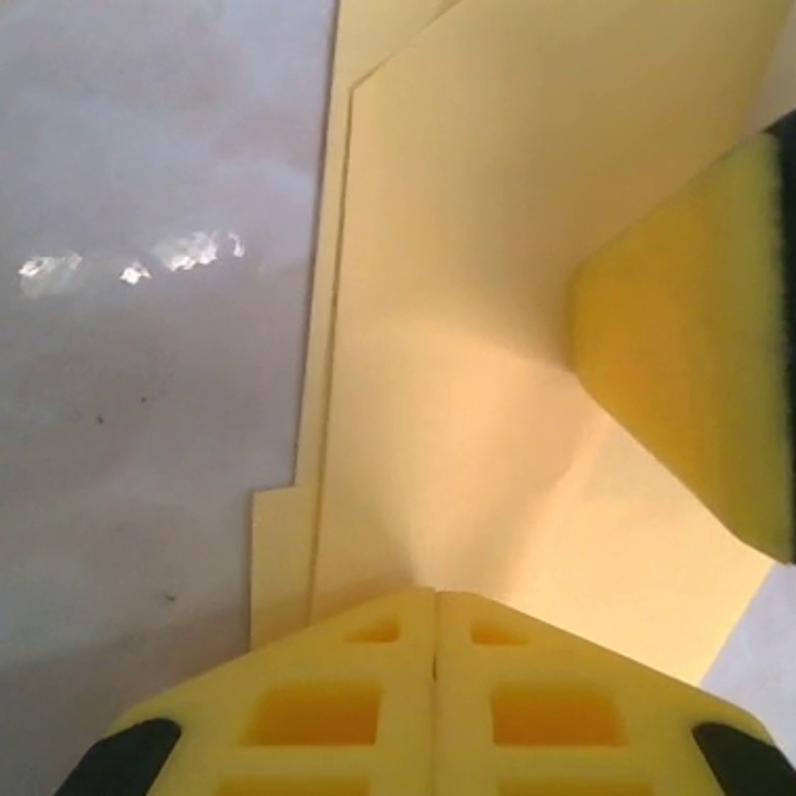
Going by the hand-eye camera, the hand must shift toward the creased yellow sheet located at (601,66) up.
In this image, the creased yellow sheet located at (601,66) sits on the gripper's right.
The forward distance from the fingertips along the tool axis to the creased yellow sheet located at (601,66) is 4cm.
